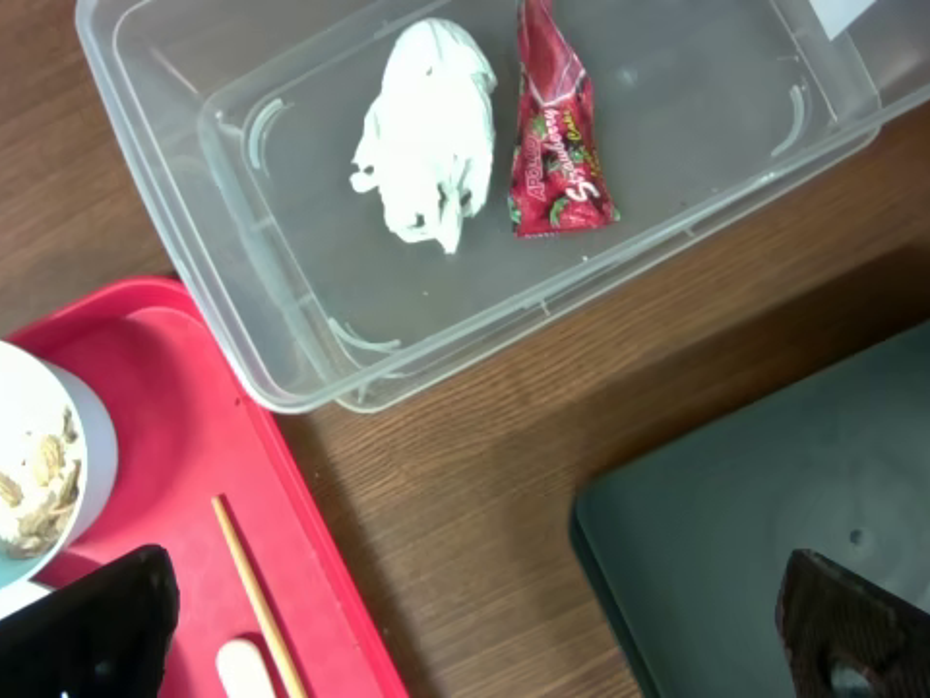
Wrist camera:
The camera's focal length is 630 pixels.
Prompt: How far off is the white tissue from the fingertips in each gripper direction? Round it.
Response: Left: 1 in, up: 2 in, forward: 10 in.

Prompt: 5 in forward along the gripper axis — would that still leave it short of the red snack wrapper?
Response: Yep.

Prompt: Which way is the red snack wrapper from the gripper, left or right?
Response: Right.

